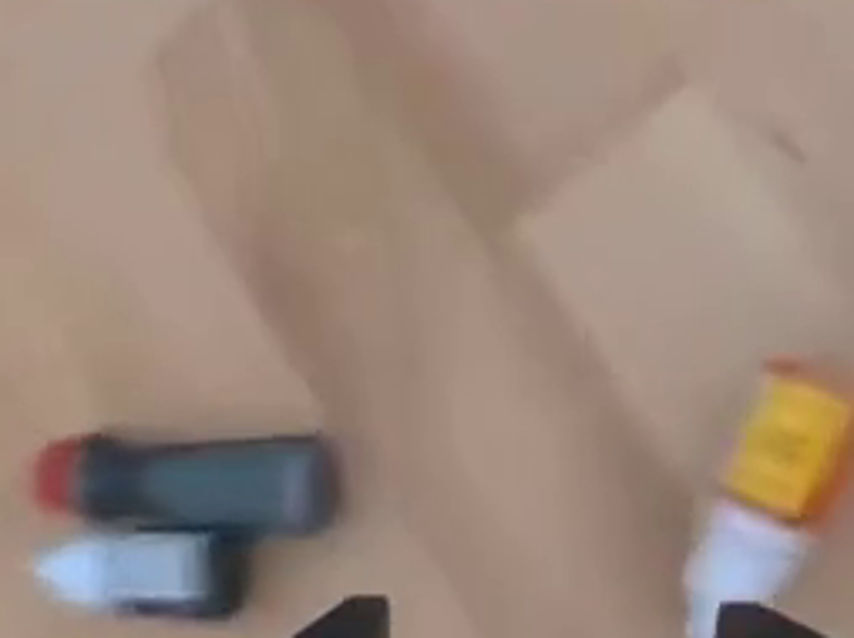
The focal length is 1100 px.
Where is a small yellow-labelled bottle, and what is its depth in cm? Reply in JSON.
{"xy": [795, 451], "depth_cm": 17.0}
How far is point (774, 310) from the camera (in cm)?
18.5
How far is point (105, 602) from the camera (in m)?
0.223
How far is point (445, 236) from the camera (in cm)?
20.6
